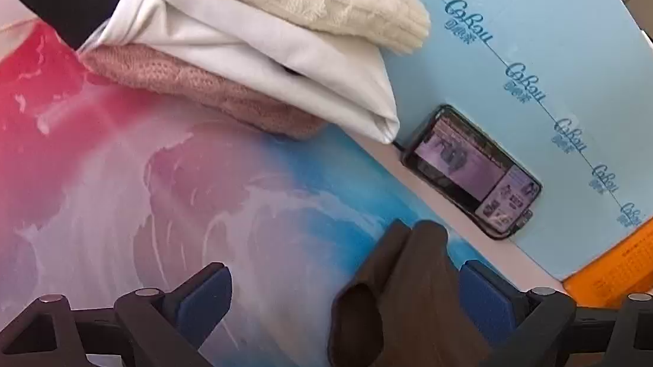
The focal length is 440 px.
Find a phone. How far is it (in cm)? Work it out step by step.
Location: (449, 153)
Edges: (452, 201), (498, 146)
Apparent size = √((498 − 452)² + (201 − 146)²) = 72 px
Real size ≈ 7.7 cm
Depth = focal length × real size / apparent size = 440 × 7.7 / 72 = 47.1 cm
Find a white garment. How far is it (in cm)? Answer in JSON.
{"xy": [169, 14], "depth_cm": 20.4}
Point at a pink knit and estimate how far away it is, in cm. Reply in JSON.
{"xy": [143, 67], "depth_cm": 20.4}
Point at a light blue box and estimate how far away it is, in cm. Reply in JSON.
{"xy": [534, 46], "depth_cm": 39.7}
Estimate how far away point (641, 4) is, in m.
3.306
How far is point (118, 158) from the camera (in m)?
0.194
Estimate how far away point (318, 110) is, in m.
0.271
